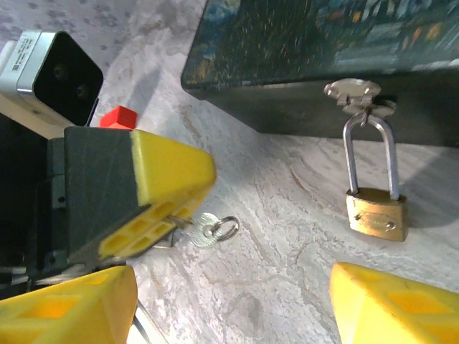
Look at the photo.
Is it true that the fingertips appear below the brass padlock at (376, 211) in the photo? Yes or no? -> Yes.
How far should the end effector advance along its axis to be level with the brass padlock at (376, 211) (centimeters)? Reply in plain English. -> The approach depth from the fingertips to the brass padlock at (376, 211) is about 5.6 cm.
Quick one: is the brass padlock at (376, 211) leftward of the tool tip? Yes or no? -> No
